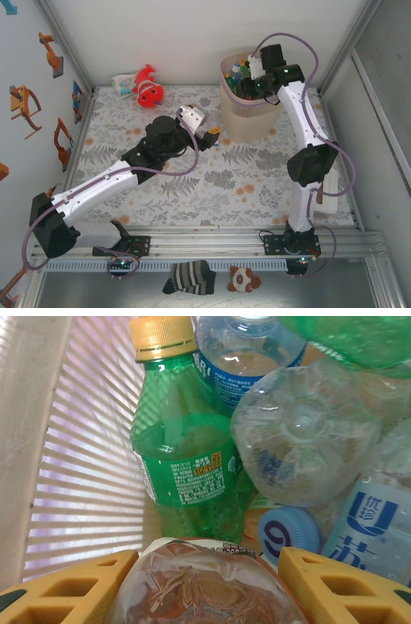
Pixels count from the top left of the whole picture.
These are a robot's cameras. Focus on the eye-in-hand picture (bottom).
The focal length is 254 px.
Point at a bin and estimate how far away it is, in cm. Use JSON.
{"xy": [25, 444], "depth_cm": 8.8}
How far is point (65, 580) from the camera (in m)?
0.07
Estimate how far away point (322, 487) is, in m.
0.10
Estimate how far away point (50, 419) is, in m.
0.10
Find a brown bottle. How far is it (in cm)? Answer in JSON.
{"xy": [205, 589], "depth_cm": 6.1}
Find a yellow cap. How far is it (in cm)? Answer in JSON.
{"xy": [162, 338], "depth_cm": 9.7}
